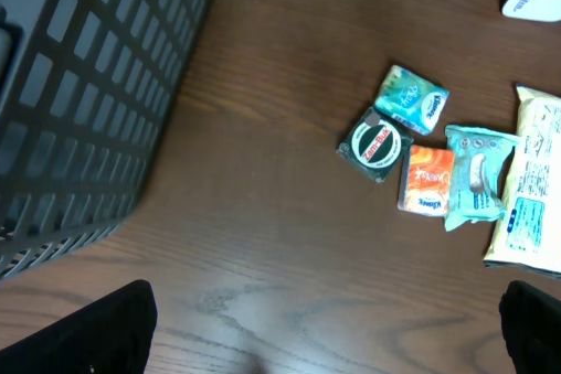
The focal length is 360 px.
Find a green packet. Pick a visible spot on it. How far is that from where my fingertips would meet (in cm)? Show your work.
Where the fingertips would meet: pixel (321, 302), depth ≈ 9.5 cm
Green packet: pixel (374, 146), depth ≈ 40.4 cm
Ahead = object depth − fingertip depth = 40.4 − 9.5 = 30.9 cm
Right of the fingertips ≈ 5.7 cm
Down from the fingertips ≈ -6.7 cm
Distance = √(ahead² + right² + down²) = √(30.9² + 5.7² + (-6.7)²) = 32.1 cm
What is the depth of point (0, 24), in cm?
15.5
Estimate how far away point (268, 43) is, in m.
0.43
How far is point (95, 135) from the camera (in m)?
0.24
